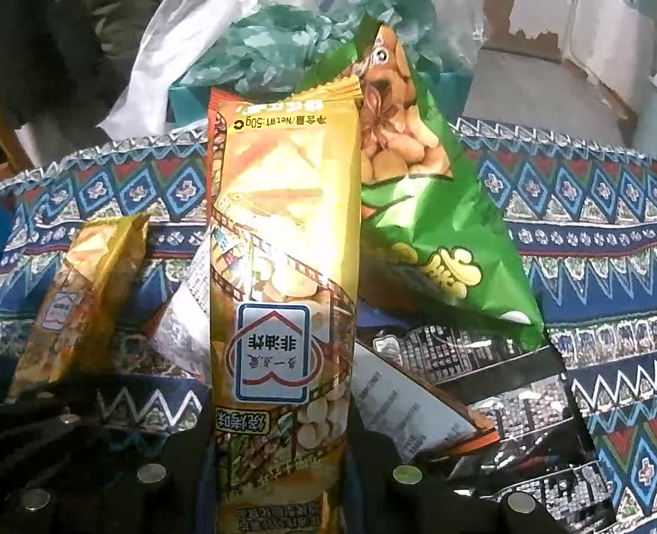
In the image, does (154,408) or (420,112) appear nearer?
(420,112)

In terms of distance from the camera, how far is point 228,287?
9.1 centimetres

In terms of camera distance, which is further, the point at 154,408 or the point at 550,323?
the point at 550,323

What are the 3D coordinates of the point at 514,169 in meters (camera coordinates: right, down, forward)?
(0.141, -0.075, 0.262)

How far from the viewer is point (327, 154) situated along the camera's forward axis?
0.10m

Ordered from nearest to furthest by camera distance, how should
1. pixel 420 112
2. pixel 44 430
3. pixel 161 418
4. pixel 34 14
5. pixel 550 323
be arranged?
pixel 44 430 < pixel 420 112 < pixel 161 418 < pixel 550 323 < pixel 34 14

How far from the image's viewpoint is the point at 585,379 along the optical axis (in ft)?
0.60

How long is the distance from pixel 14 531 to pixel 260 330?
2.83 inches

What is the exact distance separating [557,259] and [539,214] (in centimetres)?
3.7

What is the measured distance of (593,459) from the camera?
0.14 metres

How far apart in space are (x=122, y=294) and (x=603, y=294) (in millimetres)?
300

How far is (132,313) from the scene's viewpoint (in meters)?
0.20

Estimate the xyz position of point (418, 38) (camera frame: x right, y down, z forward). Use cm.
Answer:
(10.0, -23.9, 34.9)

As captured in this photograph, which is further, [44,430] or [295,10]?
[295,10]

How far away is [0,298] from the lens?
20.4 centimetres

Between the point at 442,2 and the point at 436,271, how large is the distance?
1.124 feet

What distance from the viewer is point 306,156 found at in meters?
0.10

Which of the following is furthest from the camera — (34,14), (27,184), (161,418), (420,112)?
(34,14)

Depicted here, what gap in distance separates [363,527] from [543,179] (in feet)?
0.92

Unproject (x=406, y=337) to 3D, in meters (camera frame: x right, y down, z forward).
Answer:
(0.038, 0.033, 0.183)

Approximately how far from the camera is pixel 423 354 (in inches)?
6.92

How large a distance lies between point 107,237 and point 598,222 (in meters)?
0.33

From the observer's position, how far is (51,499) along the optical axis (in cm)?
5.3
